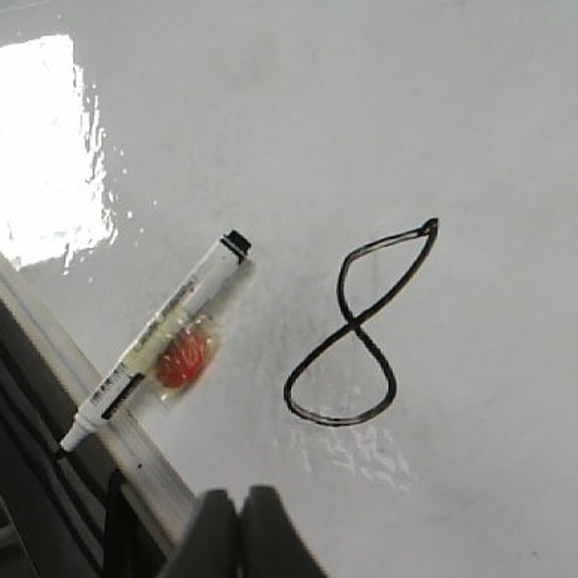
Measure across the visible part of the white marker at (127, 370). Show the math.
True size ≈ 13.3 cm
Opposite edges: (61, 449), (242, 237)
Apparent size = √((242 − 61)² + (449 − 237)²) = 279 px
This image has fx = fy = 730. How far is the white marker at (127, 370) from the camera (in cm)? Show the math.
Distance = focal length × true size ÷ apparent size = 730 × 13.3 ÷ 279 = 34.8 cm
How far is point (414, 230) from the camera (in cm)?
30.4
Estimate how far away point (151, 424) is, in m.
0.356
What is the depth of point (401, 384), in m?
0.280
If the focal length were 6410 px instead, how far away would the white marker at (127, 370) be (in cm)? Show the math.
Distance = focal length × true size ÷ apparent size = 6410 × 13.3 ÷ 279 = 305.6 cm
